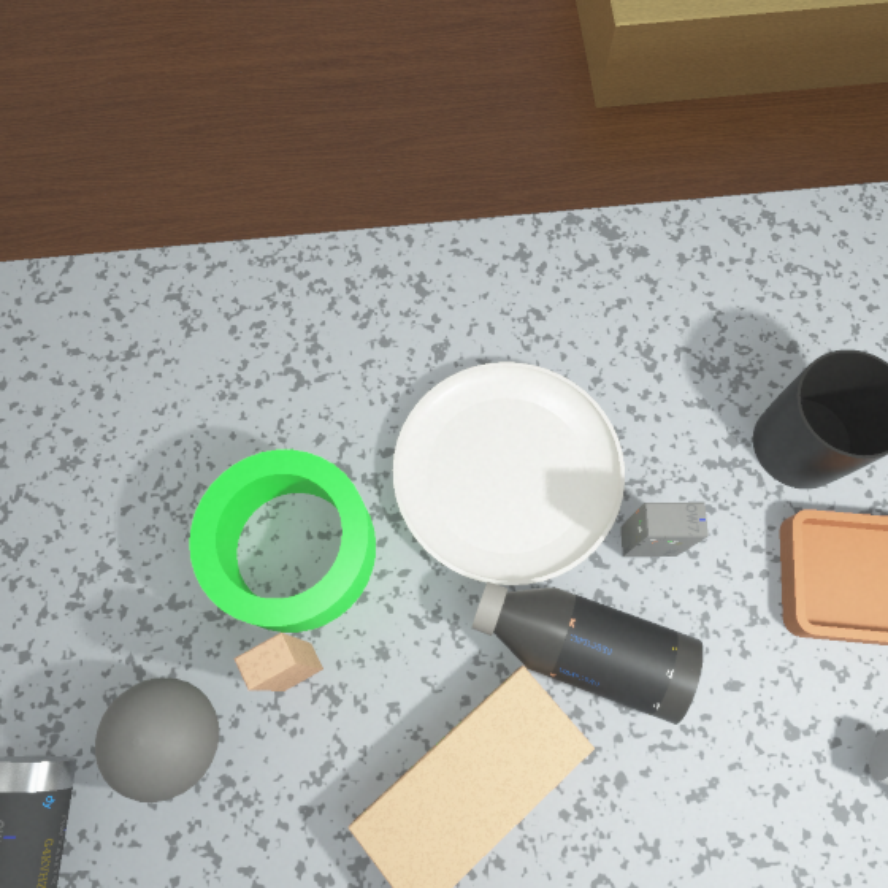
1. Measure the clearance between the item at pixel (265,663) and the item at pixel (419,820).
8cm.
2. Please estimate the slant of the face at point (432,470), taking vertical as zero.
88°.
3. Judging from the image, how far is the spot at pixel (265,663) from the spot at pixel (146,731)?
8cm.
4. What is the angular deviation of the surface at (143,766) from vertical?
66°.
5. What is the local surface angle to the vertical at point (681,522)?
90°.
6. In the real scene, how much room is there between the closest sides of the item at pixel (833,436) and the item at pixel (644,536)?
7cm.
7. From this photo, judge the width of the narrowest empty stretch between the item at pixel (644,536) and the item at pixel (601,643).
4cm.
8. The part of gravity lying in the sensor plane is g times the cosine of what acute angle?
72°.
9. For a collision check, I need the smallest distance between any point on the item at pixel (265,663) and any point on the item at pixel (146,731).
3cm.
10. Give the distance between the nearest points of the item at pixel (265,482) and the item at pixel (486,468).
2cm.
